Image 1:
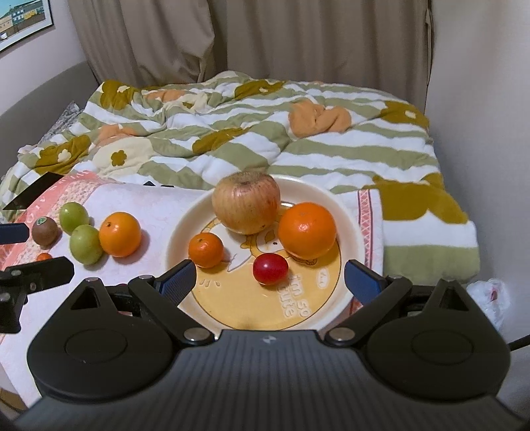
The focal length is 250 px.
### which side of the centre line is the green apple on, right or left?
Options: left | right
left

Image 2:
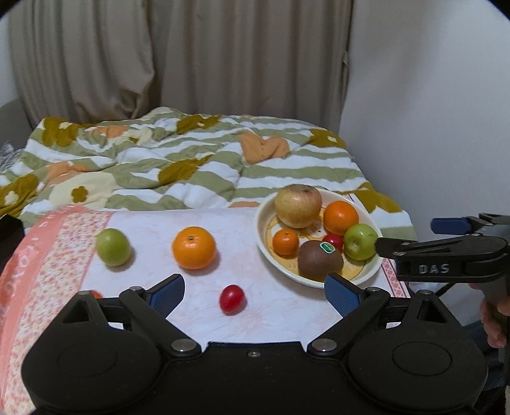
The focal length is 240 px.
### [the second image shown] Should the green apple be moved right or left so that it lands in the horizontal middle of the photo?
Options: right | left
left

